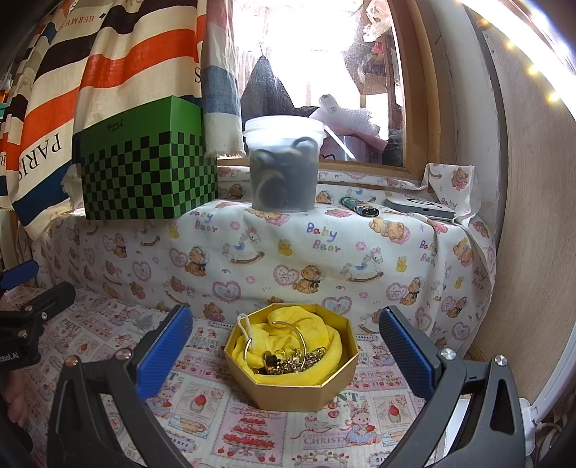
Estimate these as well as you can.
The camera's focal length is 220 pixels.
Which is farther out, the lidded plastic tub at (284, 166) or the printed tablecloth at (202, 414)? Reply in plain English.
I'd go with the lidded plastic tub.
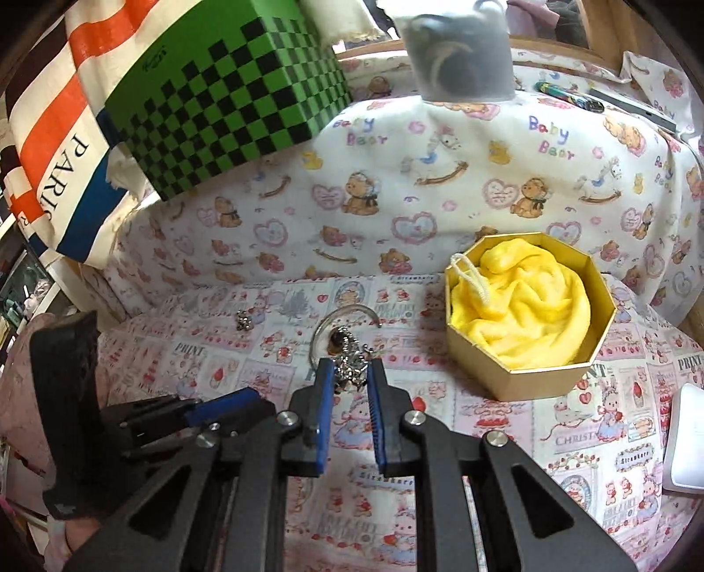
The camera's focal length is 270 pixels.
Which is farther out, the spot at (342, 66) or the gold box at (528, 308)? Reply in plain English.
I'd go with the spot at (342, 66).
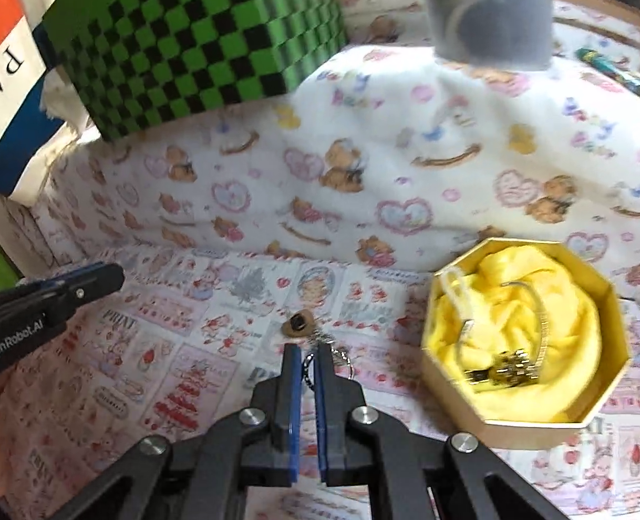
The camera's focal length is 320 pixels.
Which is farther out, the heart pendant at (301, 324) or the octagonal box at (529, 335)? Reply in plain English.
I'd go with the heart pendant.
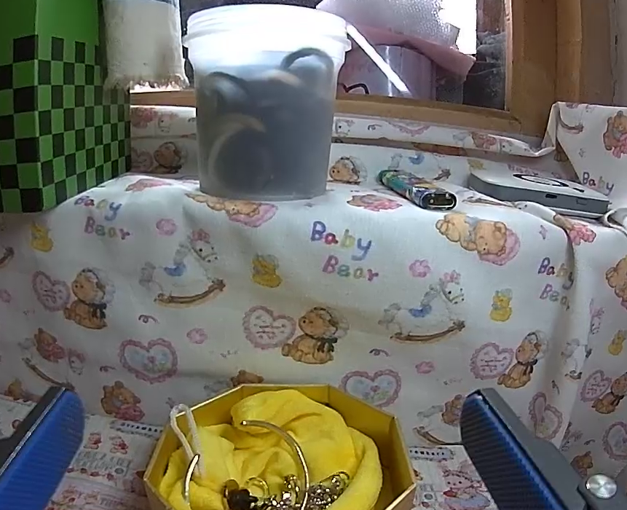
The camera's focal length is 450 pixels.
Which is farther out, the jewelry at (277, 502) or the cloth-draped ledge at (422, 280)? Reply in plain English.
I'd go with the cloth-draped ledge.
